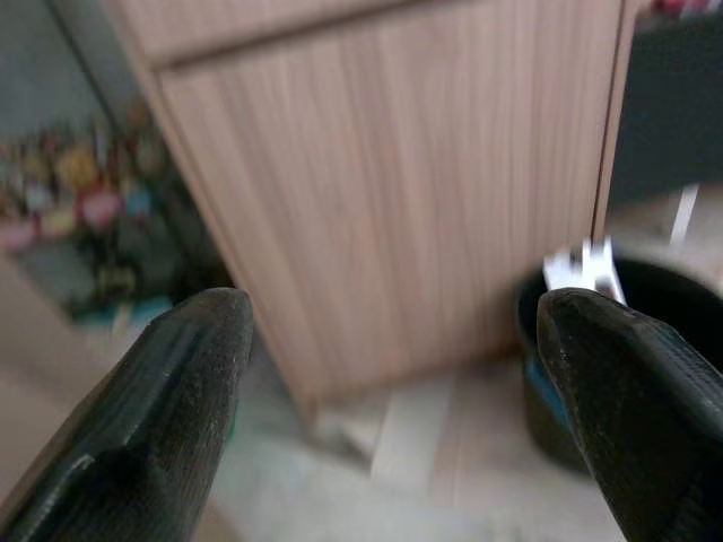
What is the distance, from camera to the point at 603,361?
77mm

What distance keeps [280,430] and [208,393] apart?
3.024 ft

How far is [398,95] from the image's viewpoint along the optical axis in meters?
0.55

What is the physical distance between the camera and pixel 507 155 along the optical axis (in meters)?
0.63

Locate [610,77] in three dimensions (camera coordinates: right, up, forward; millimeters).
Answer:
(322, 255, 592)

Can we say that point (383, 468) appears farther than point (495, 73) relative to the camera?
Yes

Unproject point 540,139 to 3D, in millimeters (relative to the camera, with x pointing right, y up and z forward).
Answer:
(243, 183, 627)

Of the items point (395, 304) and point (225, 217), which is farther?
point (395, 304)

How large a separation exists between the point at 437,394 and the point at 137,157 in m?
0.77

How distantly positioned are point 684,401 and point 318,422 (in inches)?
36.36

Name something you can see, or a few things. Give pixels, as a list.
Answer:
- bin (542, 385)

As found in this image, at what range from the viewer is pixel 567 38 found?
1.812 feet

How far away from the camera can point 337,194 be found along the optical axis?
0.62 meters

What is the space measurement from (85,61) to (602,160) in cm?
102.2

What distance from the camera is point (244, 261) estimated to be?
65.2 centimetres

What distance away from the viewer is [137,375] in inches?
2.52

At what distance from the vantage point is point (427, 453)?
2.764 feet

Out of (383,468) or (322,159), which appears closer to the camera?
(322,159)
